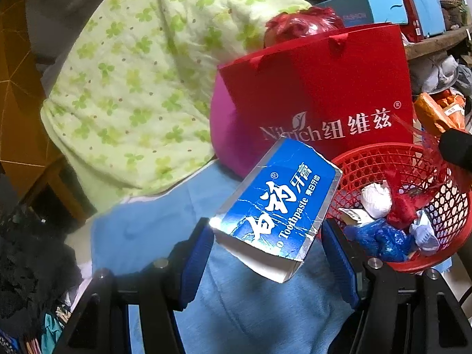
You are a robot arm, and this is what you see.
How far does the camera sit from the blue toothpaste box at column 270, row 220? (Unit: inches) Reply in plain English.
Close to 4.3 inches.
From this photo, how wide is the blue toothpaste box at column 270, row 220? (Unit: inches) Reply in plain English.
It measures about 2.0 inches.
which one closer to camera, the green flowered quilt at column 127, row 107 or the blue cloth at column 245, row 325? Reply in plain English.
The blue cloth.
Tell me the distance between the blue toothpaste box at column 270, row 220 and the green flowered quilt at column 127, row 107. (Unit: inches) Reply in plain English.
My estimate is 43.7 inches.
